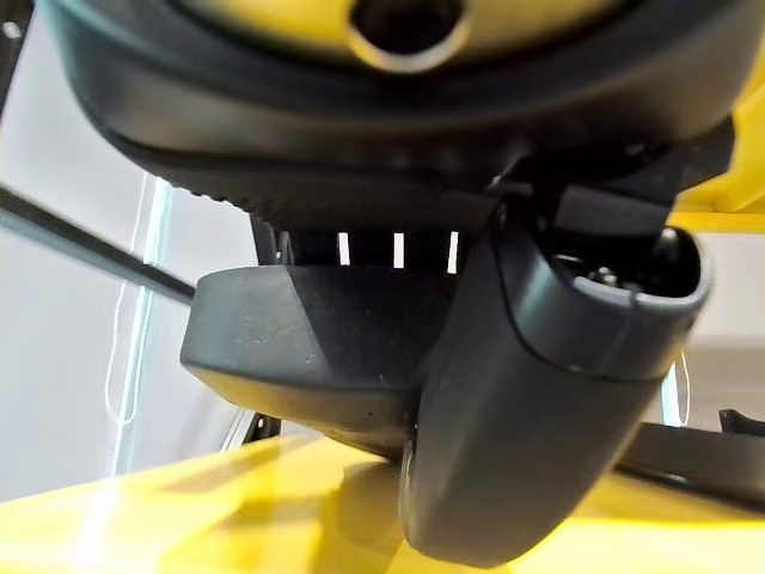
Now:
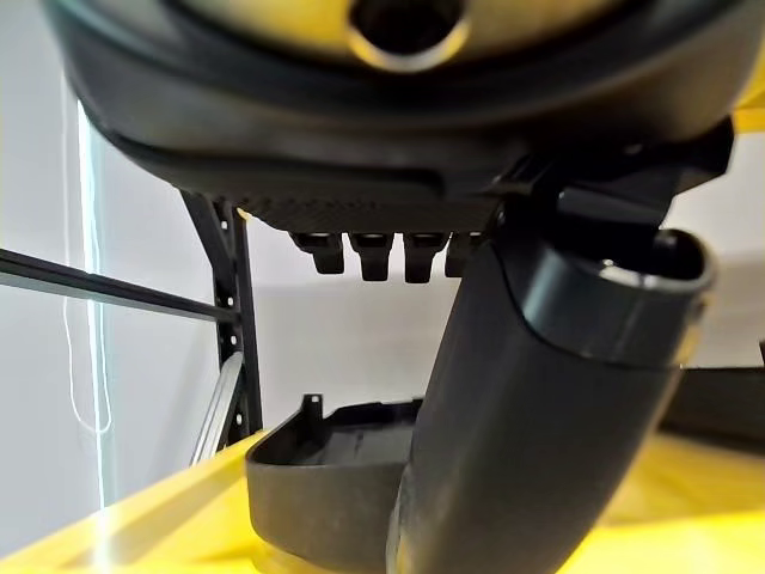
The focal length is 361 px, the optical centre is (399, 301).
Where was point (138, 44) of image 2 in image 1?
on the gripper
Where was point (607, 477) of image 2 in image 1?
on the gripper
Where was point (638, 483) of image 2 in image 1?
hidden
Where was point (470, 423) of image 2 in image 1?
on the gripper
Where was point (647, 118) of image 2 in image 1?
on the gripper
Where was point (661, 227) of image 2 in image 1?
on the gripper
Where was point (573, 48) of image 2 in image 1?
on the gripper
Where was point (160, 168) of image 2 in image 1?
on the gripper
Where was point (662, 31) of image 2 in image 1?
on the gripper
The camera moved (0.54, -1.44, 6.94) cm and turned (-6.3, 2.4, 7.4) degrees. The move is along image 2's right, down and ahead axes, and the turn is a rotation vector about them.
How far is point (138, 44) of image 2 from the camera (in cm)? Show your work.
Same point in image 1: it moves with the camera, so can't triangulate
Estimated depth: about 4.5 cm
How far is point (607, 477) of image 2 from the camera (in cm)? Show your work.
Same point in image 1: it moves with the camera, so can't triangulate
Estimated depth: about 6.8 cm
